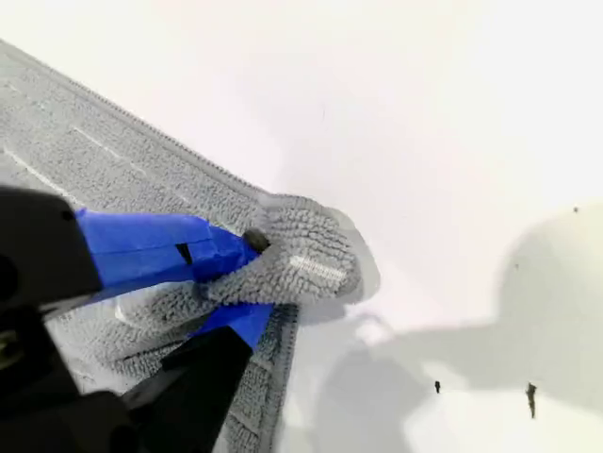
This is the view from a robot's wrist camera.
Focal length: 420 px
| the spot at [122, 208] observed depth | 15.2 cm |
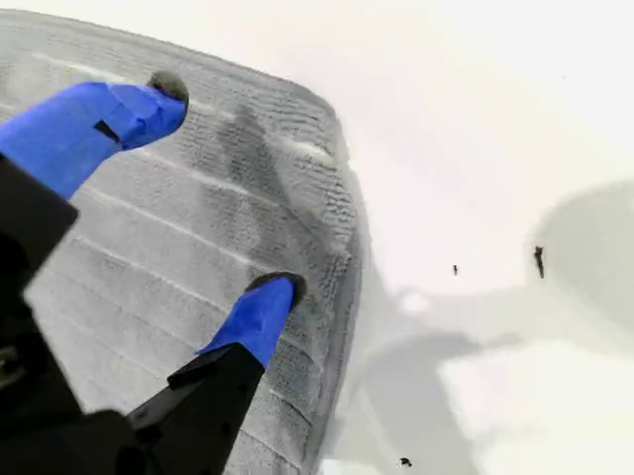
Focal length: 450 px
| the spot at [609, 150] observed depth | 10.8 cm |
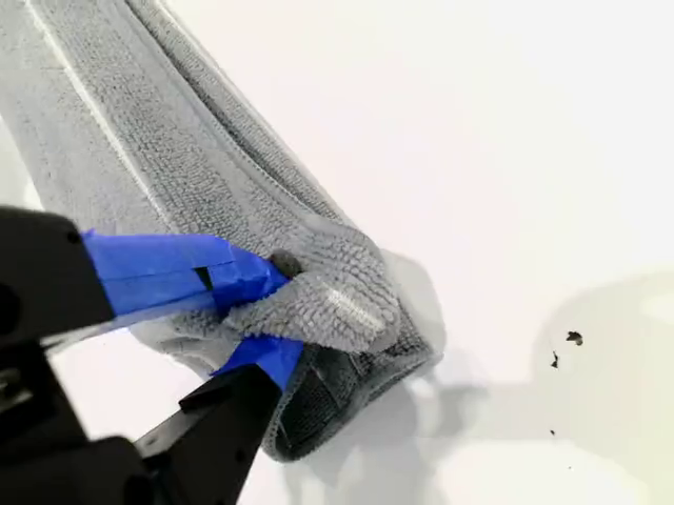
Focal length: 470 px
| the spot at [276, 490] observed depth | 20.5 cm |
